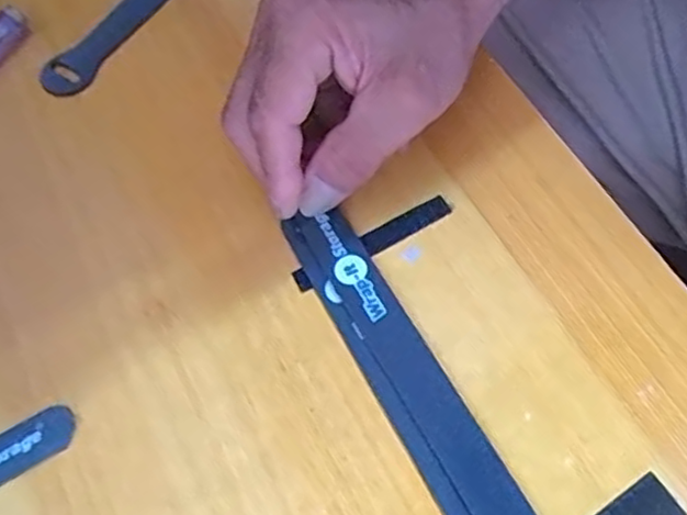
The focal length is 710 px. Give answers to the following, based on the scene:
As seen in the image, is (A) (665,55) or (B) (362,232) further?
(A) (665,55)

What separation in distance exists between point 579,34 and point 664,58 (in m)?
0.053

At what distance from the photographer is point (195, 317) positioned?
0.304 metres

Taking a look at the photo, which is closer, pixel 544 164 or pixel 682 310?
pixel 682 310

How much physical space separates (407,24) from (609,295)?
5.27 inches

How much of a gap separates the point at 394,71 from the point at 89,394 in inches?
6.77

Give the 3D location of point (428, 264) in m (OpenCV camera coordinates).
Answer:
(0.037, 0.002, 0.296)

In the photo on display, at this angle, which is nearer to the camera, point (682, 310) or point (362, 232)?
point (682, 310)

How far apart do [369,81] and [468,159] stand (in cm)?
6.4

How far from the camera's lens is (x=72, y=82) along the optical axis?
36.8 cm

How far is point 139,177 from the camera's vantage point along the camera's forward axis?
409mm

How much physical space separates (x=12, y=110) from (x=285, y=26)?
0.185 metres

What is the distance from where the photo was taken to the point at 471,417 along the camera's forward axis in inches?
10.48

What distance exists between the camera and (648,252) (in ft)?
0.923

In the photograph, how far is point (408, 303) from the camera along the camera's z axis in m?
0.289

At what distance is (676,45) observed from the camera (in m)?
0.398

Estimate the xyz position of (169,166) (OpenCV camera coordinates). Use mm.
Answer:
(-95, -53, 415)

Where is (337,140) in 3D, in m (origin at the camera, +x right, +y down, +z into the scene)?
(-0.001, -0.047, 0.285)

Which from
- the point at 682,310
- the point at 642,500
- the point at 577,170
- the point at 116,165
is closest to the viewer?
the point at 642,500

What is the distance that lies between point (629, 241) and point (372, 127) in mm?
116

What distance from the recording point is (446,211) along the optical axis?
305 millimetres

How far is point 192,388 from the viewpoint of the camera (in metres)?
0.290

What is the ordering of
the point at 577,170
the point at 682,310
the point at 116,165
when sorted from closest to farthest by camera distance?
the point at 682,310
the point at 577,170
the point at 116,165
